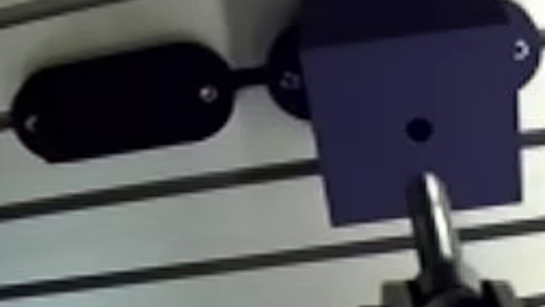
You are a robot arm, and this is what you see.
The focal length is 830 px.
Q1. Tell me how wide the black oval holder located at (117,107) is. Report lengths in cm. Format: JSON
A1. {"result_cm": 4.2}

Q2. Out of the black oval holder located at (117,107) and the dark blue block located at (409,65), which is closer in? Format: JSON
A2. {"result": "dark blue block"}

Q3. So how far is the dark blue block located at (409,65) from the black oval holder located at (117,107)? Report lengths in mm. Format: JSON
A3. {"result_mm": 139}

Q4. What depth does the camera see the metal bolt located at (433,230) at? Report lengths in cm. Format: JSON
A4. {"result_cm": 18.7}

